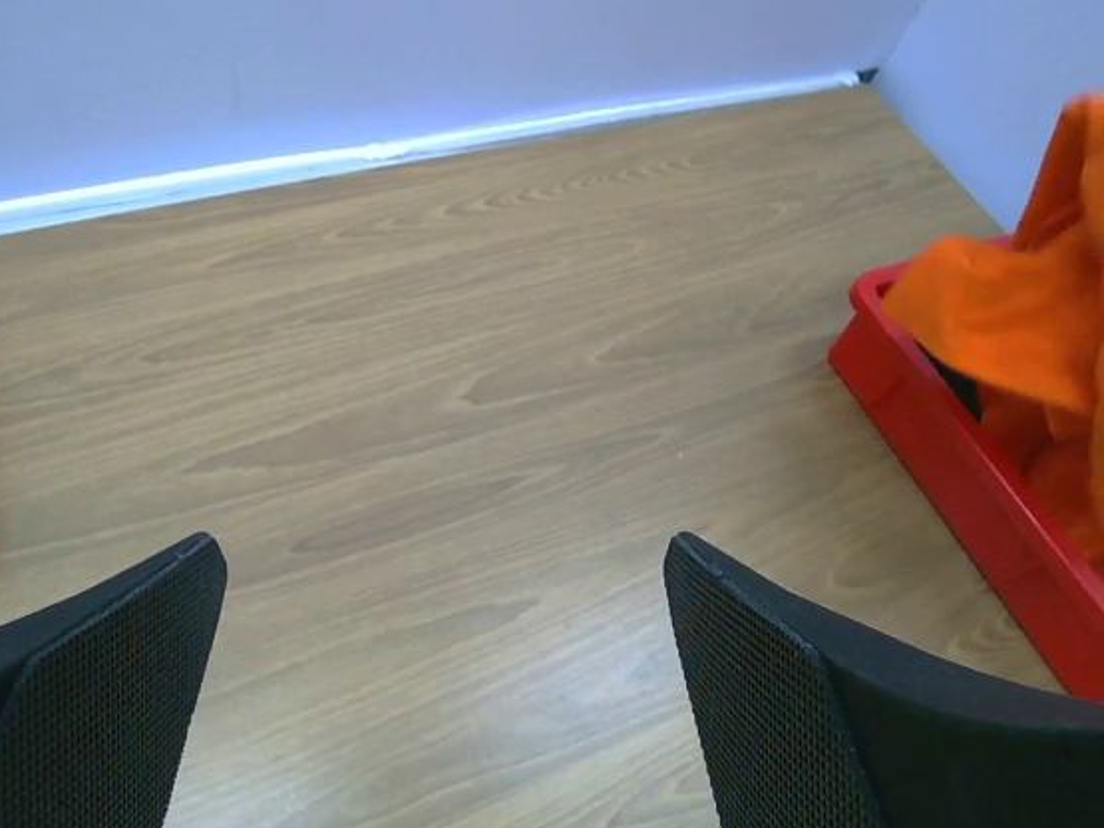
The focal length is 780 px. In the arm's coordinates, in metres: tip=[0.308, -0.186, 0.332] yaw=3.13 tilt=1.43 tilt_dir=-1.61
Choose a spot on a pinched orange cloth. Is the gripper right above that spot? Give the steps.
Pinched orange cloth: at (1009, 315)
Going straight down, the gripper lands at: (381, 798)
Gap right in the picture ≈ 0.338 m
Gap up in the picture ≈ 0.236 m
Picture right, in the arm's axes = (cos(yaw), sin(yaw)) = (cos(3.13), sin(3.13)) = (-1.000, 0.012)
Picture up, in the arm's axes = (-sin(yaw), cos(yaw)) = (-0.012, -1.000)
Move = gap right × picture right + gap up × picture up = 0.338 × (-1.000, 0.012) + 0.236 × (-0.012, -1.000) = (-0.341, -0.232) m
Target = tip + move = (0.308, -0.186) + (-0.341, -0.232) = (-0.033, -0.418) m
Distance to move = √((-0.341)² + (-0.232)²) = 0.412 m
Lined up (within 0.02 m)? 0.412 ≥ 0.02, so no
